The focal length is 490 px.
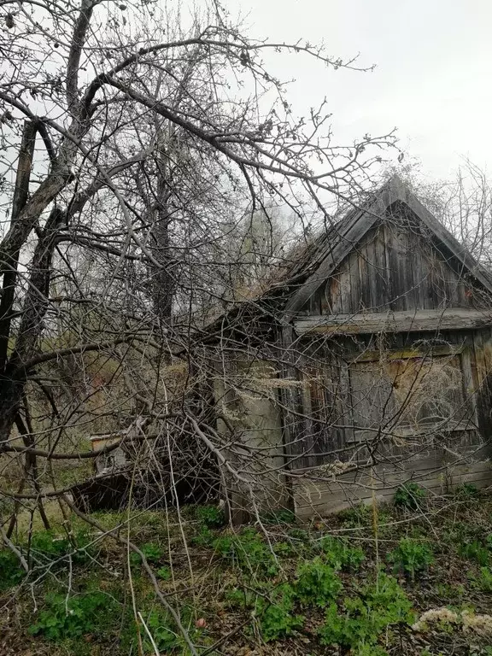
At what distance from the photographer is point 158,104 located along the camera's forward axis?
4457 mm

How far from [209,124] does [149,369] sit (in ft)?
7.81

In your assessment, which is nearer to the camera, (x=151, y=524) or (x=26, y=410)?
(x=26, y=410)

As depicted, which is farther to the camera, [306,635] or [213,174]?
[213,174]

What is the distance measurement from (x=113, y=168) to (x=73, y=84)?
1161 mm

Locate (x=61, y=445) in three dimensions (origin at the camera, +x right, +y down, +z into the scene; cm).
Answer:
(-317, 202, 852)

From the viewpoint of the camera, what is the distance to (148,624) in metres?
3.81

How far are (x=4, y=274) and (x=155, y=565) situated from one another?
141 inches

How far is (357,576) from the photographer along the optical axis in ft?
17.0

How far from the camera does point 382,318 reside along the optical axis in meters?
7.37

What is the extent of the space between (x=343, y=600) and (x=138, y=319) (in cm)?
306

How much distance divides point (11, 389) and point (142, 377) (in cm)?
164

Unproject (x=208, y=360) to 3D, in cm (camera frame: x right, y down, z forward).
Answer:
(-37, 33, 498)

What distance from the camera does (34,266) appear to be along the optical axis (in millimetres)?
4812

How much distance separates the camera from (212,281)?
16.7ft

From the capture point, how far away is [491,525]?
6367 millimetres

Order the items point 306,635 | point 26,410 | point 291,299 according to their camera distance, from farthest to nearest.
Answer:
point 291,299
point 26,410
point 306,635

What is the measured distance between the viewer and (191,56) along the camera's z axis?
4906 mm

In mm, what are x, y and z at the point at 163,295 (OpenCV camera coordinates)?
(-792, -308, 4746)

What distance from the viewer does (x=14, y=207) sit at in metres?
4.95

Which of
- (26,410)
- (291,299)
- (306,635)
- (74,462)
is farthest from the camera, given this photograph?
(74,462)

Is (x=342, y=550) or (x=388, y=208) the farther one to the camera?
(x=388, y=208)

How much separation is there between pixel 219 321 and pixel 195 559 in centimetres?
278
